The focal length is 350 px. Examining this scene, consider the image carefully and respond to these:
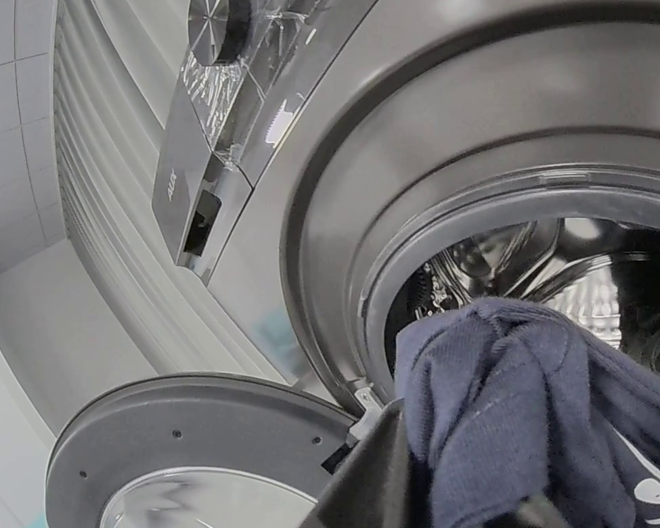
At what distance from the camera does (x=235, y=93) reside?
0.205 metres

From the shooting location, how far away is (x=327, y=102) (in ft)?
0.577

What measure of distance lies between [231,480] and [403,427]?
31.2 centimetres

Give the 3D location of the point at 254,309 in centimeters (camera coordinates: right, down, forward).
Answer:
(-7.6, 4.6, 36.5)

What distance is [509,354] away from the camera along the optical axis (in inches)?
2.84

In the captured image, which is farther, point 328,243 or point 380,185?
point 328,243

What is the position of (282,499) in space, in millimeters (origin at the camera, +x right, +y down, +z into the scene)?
(-54, 221, 312)

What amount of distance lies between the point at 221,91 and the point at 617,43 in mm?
223

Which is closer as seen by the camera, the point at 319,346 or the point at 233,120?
the point at 233,120

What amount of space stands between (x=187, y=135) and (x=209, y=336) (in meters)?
1.903

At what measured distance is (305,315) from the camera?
32.2 centimetres

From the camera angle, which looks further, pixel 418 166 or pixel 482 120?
pixel 418 166

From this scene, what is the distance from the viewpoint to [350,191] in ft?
0.696

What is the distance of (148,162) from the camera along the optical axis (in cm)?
150.1

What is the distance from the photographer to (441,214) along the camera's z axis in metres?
0.175

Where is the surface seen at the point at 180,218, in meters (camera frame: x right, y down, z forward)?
(-0.148, -0.041, 0.344)

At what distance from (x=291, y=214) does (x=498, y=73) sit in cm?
16.3

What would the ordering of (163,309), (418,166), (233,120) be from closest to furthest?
(418,166) → (233,120) → (163,309)

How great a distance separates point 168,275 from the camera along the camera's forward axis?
6.479 ft

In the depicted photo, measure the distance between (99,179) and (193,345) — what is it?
1207 mm

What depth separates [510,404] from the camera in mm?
63

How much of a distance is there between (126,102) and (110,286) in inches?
95.53

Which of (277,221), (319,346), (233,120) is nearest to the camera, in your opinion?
(233,120)
